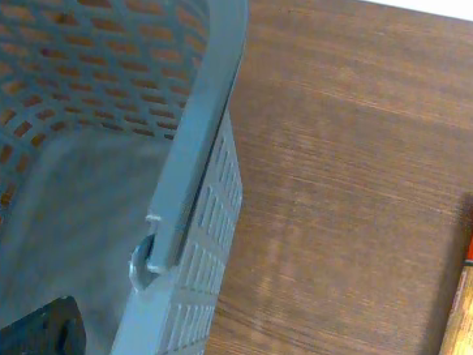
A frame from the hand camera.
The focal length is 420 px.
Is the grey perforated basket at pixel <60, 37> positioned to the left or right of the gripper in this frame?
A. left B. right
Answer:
A
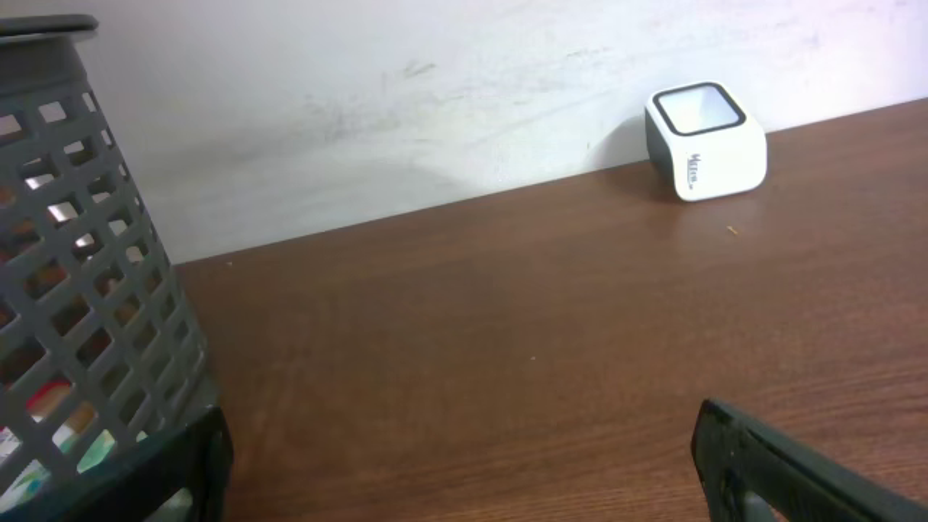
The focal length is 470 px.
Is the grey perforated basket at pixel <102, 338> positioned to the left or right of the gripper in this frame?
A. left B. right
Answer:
A
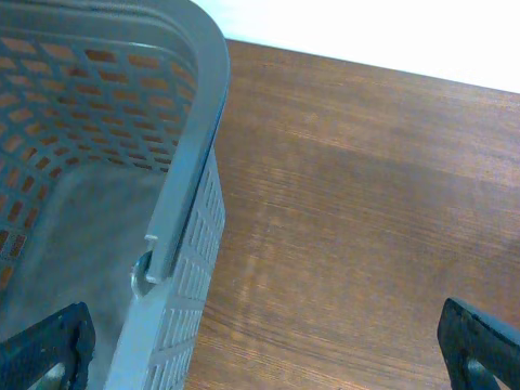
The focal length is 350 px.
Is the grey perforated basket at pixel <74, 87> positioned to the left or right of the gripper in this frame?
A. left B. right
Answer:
A
